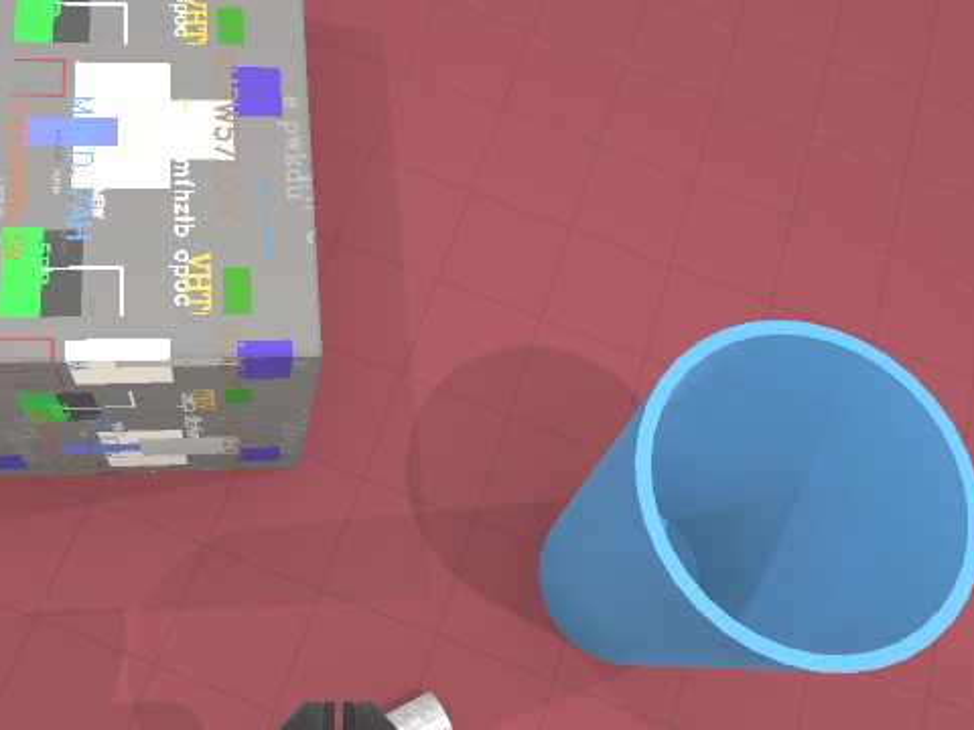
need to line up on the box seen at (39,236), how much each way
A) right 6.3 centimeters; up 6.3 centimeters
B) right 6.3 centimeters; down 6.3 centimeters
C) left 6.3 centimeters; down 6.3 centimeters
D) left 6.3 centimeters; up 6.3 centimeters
D
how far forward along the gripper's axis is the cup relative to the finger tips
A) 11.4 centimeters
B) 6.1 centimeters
A
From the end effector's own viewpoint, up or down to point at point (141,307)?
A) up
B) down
A
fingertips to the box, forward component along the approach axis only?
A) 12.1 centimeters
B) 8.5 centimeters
B
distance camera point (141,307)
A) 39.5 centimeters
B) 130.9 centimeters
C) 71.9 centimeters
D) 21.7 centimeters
D
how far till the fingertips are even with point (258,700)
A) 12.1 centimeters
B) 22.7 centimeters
A
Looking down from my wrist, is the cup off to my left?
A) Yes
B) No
B
